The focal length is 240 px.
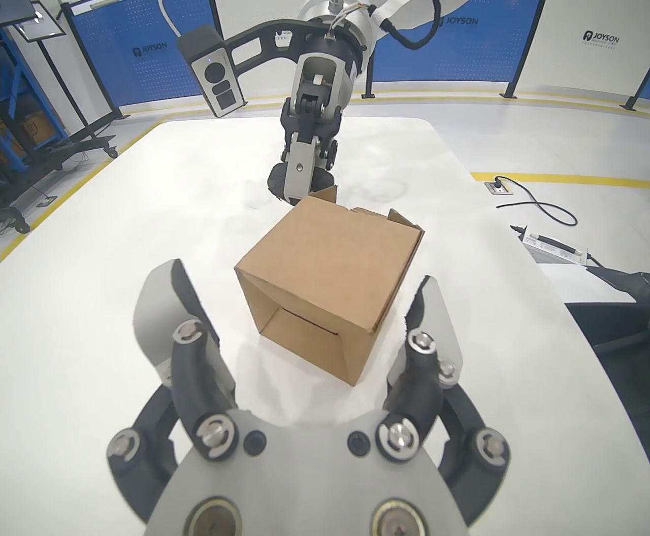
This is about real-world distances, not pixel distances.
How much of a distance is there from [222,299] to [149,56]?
3.469 meters

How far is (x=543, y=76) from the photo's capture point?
222.3 centimetres

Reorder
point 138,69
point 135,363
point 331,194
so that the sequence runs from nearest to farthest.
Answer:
point 135,363 → point 331,194 → point 138,69

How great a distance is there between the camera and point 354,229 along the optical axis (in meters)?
0.148

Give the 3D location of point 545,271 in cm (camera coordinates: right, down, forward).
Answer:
(55.3, -0.3, 54.4)

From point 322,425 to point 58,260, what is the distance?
1.072 feet

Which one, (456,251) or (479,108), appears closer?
(456,251)

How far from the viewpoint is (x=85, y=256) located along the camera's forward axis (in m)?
0.257

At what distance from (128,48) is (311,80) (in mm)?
3519

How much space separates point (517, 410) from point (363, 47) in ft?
1.039

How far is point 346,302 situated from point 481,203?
0.293m

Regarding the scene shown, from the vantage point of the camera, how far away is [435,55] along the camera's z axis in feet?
7.253

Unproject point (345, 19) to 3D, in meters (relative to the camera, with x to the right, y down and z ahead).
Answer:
(0.029, -0.215, 0.192)

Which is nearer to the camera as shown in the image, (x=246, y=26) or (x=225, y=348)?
(x=225, y=348)

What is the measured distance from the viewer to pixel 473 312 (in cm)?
19.9

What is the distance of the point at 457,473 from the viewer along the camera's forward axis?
6.0cm

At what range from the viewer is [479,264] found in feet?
0.764

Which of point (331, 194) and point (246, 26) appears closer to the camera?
point (331, 194)

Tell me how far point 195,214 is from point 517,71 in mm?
3512

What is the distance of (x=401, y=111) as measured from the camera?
2.233m

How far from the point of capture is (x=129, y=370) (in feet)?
0.575

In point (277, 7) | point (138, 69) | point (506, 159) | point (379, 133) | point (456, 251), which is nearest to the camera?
point (456, 251)

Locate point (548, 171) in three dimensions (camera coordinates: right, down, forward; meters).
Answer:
(1.489, -0.634, 1.416)
